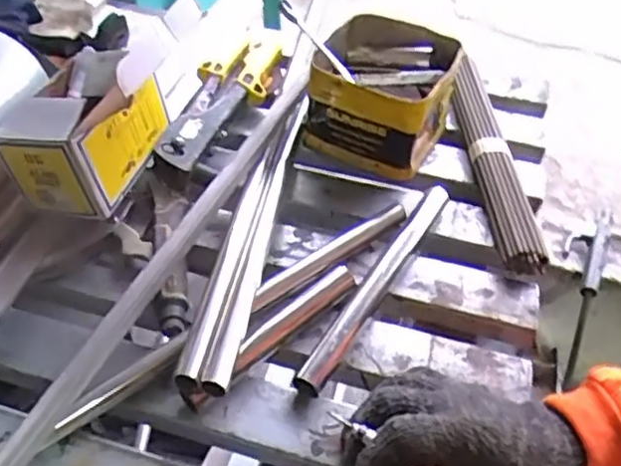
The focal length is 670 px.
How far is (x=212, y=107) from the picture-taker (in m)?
0.635

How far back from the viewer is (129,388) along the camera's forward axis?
0.454 metres

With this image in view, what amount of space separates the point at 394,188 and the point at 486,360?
0.639 ft

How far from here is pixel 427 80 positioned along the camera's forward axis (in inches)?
24.93

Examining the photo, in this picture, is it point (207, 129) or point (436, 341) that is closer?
point (436, 341)

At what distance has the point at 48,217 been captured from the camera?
1.728 feet

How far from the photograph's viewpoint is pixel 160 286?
19.50 inches

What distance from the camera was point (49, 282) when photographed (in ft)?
1.719

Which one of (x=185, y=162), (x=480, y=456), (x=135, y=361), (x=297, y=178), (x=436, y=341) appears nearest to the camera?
(x=480, y=456)

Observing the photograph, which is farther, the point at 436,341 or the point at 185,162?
the point at 185,162

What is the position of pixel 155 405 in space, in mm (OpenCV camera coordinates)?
(-108, 121, 460)

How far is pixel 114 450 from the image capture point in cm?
43.4

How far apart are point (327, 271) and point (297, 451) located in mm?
144

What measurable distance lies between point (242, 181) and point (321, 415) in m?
0.217

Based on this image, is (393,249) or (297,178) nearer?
(393,249)

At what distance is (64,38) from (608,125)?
1483 millimetres

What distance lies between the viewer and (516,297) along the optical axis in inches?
21.54

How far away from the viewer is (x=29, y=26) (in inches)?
26.05

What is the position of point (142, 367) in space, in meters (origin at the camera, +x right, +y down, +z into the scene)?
(-0.118, 0.095, 0.461)

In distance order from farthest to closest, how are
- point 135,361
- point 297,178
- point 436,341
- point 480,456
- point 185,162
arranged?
1. point 297,178
2. point 185,162
3. point 436,341
4. point 135,361
5. point 480,456

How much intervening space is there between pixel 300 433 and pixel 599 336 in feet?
3.088

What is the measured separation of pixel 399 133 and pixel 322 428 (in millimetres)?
264

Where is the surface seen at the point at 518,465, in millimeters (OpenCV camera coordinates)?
(119, 133, 387)
